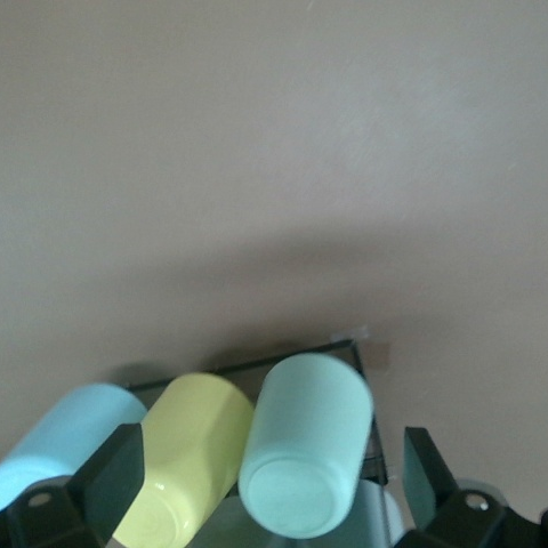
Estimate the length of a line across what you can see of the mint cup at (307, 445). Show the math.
True size ≈ 6.1 cm
Endpoints: (250, 431), (363, 460)
Apparent size = √((363 − 250)² + (460 − 431)²) = 117 px
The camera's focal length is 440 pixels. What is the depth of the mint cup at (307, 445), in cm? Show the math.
Depth = focal length × true size ÷ apparent size = 440 × 6.1 ÷ 117 = 22.9 cm
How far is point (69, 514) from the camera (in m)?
0.103
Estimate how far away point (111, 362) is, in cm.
38.1
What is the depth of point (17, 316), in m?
0.379
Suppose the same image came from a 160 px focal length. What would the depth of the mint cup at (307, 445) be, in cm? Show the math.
Depth = focal length × true size ÷ apparent size = 160 × 6.1 ÷ 117 = 8.3 cm
